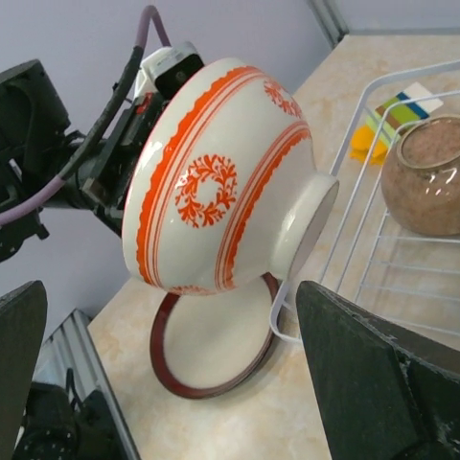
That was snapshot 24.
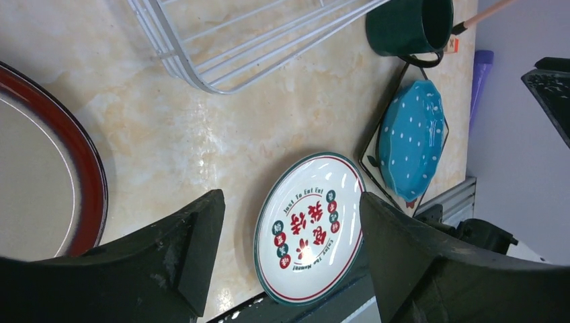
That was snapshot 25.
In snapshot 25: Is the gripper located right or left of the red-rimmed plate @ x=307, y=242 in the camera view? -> Left.
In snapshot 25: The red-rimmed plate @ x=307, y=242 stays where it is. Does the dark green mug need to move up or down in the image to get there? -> Down.
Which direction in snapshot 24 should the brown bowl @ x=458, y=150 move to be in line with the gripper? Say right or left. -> Left.
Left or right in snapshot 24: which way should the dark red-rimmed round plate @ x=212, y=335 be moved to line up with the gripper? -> Left.
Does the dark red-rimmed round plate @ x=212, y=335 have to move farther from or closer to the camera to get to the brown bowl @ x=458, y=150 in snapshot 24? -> Closer.
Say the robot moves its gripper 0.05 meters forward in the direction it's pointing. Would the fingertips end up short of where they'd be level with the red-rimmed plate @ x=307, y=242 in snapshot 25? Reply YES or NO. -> YES.
